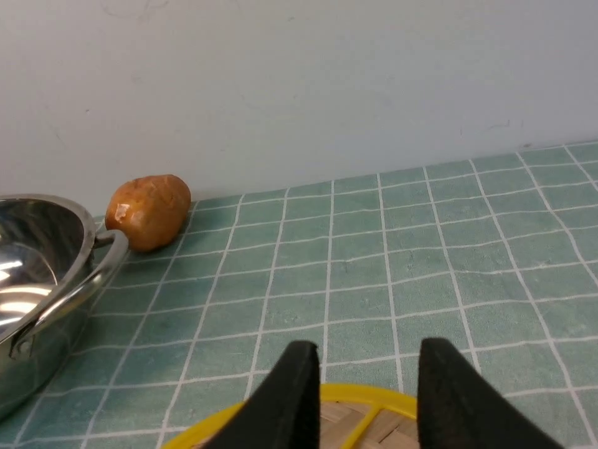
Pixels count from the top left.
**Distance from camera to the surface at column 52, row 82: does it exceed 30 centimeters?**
Yes

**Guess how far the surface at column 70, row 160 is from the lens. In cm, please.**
57.1 centimeters

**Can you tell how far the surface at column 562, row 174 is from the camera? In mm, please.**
478 millimeters

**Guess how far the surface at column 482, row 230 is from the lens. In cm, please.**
42.8 centimeters

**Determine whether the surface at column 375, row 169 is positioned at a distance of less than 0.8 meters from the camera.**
Yes

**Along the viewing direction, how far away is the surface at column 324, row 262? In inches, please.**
17.1 inches

